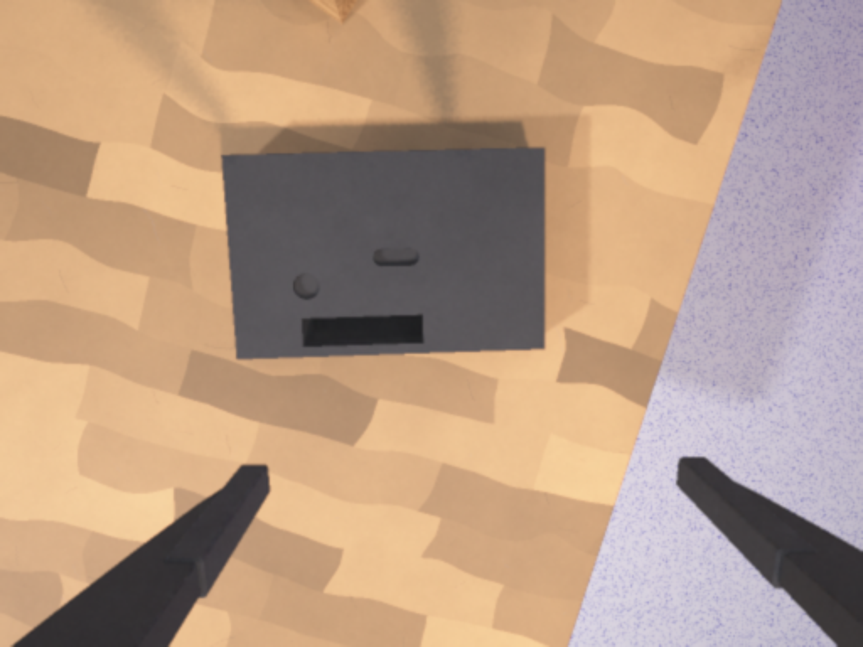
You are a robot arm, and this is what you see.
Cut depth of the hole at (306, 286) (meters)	0.004
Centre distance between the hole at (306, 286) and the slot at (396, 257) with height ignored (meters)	0.058
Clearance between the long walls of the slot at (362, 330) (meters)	0.018
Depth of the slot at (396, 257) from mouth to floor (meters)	0.005
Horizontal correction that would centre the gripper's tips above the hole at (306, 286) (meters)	0.095
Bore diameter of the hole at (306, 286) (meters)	0.016
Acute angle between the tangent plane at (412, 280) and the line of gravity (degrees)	90
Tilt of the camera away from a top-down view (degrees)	6
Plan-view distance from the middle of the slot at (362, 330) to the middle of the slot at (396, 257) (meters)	0.050
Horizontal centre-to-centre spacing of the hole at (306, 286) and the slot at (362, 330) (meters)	0.044
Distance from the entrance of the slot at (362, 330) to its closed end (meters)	0.033
